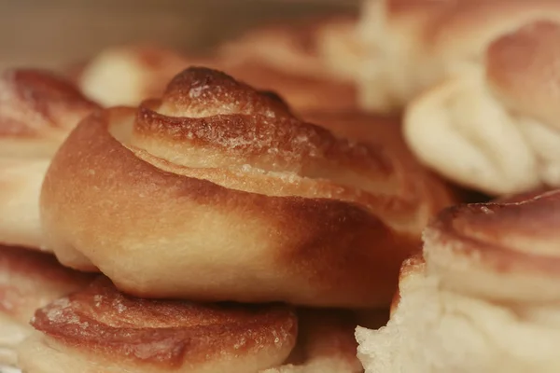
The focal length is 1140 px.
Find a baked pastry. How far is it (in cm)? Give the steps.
Pixel: (231, 202)
Edges: (47, 177), (422, 227)
Size in the image = √((422 − 47)² + (227 − 177)²) = 378 px
Real size ≈ 8.5 cm
Depth = focal length × real size ÷ size in the image = 1140 × 8.5 ÷ 378 = 25.6 cm
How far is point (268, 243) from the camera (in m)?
0.247
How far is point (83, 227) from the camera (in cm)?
25.0
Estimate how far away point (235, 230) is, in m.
0.245
